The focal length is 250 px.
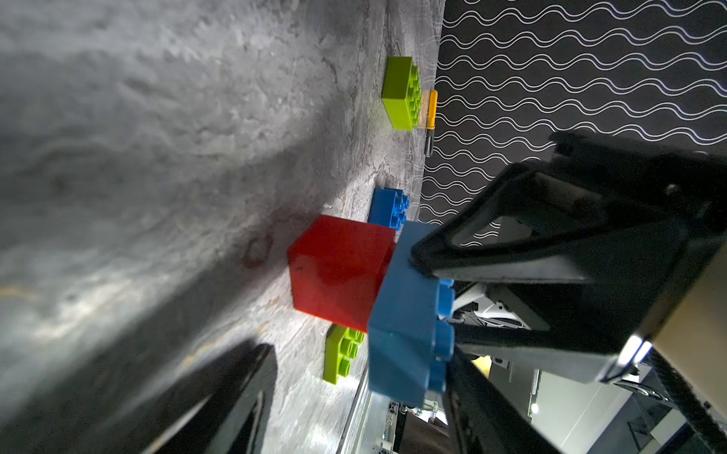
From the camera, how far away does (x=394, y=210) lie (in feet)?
0.73

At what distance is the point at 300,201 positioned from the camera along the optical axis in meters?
0.11

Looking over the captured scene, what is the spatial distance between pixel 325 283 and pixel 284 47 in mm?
81

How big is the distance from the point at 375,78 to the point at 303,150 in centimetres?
10.4

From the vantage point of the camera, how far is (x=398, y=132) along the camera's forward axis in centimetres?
28.7

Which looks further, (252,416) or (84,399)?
(252,416)

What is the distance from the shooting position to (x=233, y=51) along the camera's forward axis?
0.06 meters

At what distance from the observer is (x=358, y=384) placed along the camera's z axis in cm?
29.7

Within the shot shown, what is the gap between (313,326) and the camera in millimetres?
140

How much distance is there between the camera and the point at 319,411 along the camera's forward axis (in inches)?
6.92

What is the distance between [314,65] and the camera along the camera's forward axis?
10.0 cm

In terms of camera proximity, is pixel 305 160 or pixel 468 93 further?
pixel 468 93

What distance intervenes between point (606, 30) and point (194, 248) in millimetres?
801

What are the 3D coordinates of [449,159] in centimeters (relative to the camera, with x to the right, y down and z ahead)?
(25.7, -14.5, 71.4)

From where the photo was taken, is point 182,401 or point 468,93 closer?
point 182,401

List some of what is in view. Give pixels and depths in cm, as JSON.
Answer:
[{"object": "red brick", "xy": [338, 268], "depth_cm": 10.0}]

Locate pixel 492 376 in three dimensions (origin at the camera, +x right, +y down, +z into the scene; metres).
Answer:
(0.534, 0.600, 1.007)

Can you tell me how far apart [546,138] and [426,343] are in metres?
0.72
